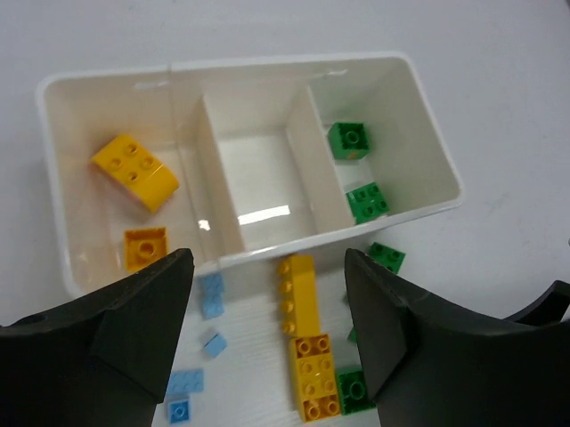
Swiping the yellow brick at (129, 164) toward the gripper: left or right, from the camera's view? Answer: right
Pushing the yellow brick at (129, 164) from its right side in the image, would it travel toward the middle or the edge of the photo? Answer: the edge
